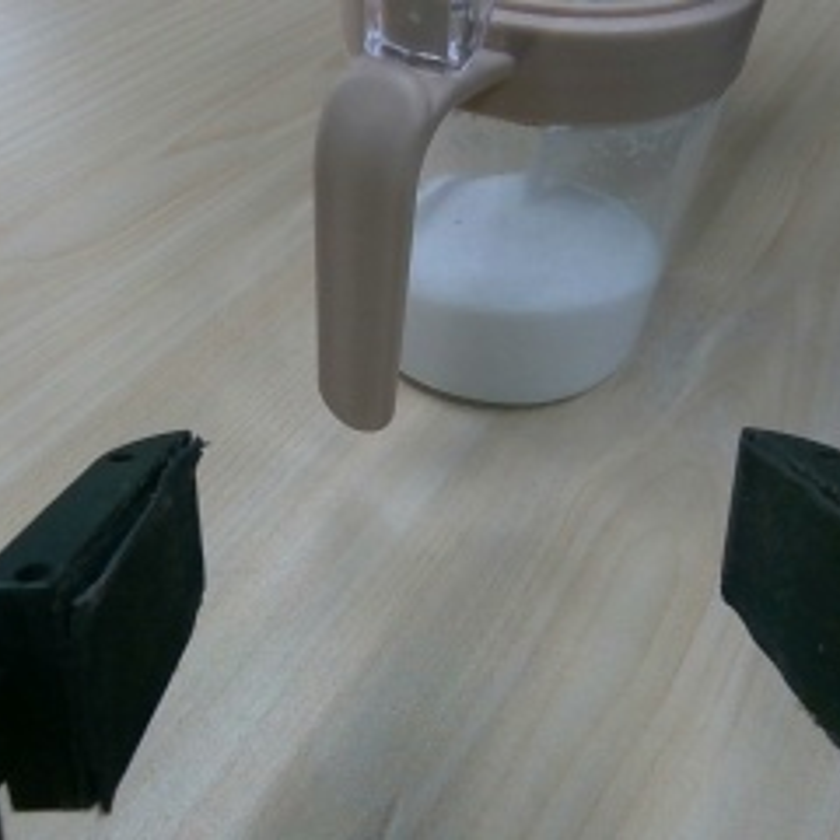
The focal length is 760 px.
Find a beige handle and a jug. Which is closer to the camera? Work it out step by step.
Beige handle: at (393, 99), depth ≈ 11.3 cm
Jug: at (495, 222), depth ≈ 15.3 cm
Compare the depths: 11.3 < 15.3
Closer to the camera: beige handle
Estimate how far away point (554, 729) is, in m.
0.14
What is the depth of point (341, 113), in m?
0.12
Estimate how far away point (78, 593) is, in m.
0.07
